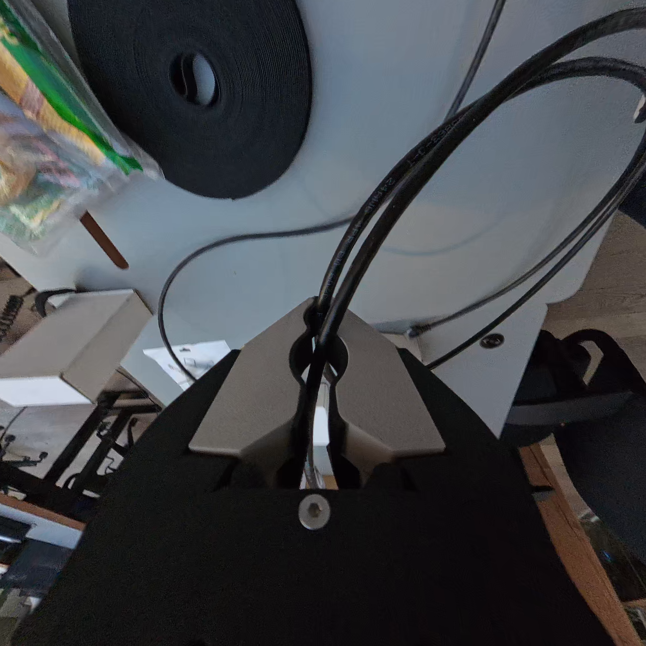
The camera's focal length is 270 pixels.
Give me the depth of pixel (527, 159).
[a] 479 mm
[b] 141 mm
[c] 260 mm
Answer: c
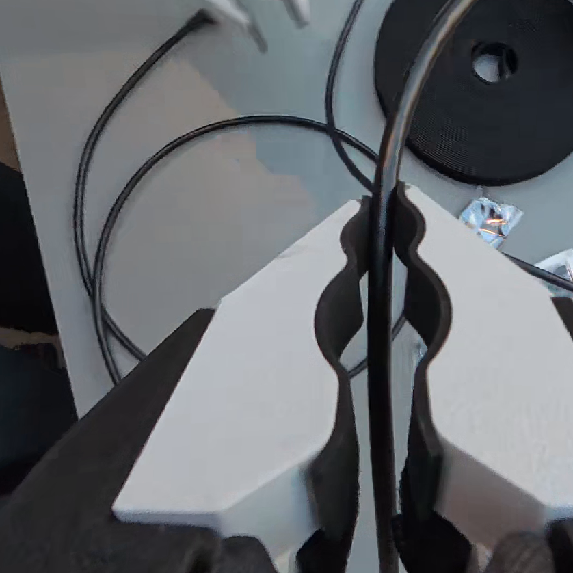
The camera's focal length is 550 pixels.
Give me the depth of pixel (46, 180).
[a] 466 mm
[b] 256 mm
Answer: a
